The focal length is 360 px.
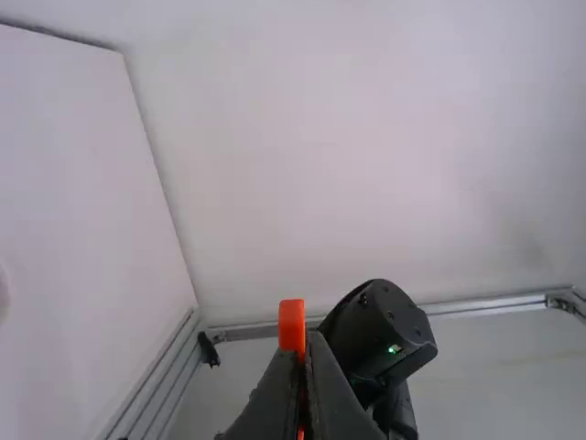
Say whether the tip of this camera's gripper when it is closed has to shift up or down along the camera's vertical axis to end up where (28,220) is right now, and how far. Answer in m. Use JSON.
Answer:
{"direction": "up", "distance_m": 0.039}

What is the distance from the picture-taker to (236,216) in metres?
0.958

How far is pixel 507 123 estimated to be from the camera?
32.35 inches

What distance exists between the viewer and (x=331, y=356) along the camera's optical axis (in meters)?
0.080

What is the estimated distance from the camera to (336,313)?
270 millimetres

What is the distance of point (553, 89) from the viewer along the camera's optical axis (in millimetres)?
797

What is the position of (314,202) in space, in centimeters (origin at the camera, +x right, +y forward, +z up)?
(3.5, 92.2, 5.5)

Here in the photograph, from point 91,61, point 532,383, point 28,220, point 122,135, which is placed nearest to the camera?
point 28,220

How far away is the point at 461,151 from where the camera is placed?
84.7cm

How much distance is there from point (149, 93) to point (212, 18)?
0.238m

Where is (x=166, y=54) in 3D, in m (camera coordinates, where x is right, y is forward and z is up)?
(-0.324, 0.854, 0.406)

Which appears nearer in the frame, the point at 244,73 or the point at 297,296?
the point at 244,73

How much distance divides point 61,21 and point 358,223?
0.736 m

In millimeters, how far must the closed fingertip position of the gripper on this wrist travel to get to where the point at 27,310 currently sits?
584

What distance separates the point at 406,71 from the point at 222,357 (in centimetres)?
90.0

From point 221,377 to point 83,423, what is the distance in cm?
50.6

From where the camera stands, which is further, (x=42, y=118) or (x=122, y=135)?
(x=122, y=135)

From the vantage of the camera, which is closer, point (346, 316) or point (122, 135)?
point (346, 316)

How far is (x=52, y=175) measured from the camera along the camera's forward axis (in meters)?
0.593

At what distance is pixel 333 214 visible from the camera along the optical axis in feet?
3.041

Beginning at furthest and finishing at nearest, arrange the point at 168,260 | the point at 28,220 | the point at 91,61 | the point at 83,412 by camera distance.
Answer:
the point at 168,260
the point at 91,61
the point at 83,412
the point at 28,220

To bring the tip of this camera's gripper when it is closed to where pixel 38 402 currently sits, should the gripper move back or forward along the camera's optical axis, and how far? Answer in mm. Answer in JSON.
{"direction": "forward", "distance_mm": 415}

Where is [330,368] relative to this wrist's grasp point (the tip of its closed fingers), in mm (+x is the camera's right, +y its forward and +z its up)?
(6, -22, 5)

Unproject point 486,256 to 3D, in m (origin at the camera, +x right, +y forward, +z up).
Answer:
(0.480, 0.918, -0.084)

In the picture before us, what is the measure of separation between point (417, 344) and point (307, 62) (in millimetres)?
736

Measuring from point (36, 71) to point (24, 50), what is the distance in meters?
0.032

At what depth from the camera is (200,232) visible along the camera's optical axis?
0.981 metres
